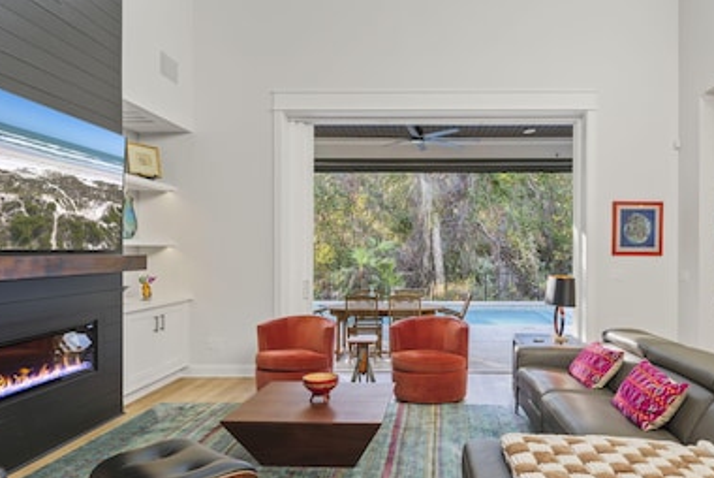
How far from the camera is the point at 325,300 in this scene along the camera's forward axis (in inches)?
471

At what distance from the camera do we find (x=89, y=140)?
14.2 feet

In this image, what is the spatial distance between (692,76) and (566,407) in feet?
13.1

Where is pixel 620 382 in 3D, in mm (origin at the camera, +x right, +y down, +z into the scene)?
(1739, 947, 3642)

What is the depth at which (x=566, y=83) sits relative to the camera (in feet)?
19.6

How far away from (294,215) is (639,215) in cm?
366

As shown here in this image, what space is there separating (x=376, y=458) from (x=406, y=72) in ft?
13.1

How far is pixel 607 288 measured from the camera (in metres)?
5.93

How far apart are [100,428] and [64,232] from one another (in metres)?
1.58

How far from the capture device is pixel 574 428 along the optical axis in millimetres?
2963

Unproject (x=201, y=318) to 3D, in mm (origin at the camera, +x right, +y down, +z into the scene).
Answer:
(-1622, 860, 6426)

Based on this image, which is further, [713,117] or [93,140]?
[713,117]

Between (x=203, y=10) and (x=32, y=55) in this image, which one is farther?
(x=203, y=10)

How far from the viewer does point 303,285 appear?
651 centimetres

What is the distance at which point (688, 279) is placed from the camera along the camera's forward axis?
5.50 m

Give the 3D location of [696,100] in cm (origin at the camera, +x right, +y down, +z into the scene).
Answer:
(327, -133, 536)

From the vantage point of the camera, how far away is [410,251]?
13.0m

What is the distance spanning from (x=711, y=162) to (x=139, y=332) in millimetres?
5553

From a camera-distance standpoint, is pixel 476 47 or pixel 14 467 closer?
pixel 14 467

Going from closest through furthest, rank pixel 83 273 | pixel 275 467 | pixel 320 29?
pixel 275 467, pixel 83 273, pixel 320 29

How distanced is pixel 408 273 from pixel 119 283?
8.58 meters

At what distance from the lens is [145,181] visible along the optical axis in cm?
571

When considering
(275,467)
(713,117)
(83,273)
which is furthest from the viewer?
(713,117)
